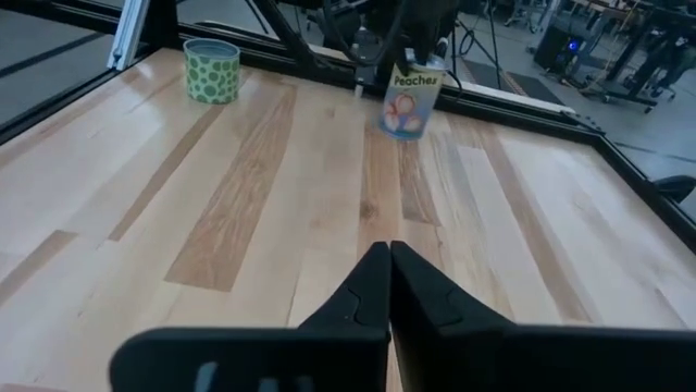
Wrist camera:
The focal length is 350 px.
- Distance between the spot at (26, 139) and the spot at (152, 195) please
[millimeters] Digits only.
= 133
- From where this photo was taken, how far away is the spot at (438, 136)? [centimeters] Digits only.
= 49.2
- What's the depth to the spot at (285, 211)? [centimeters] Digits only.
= 31.3
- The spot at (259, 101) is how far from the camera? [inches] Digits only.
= 18.1
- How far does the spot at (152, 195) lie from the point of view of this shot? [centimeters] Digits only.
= 29.4
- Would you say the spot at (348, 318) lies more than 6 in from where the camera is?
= No
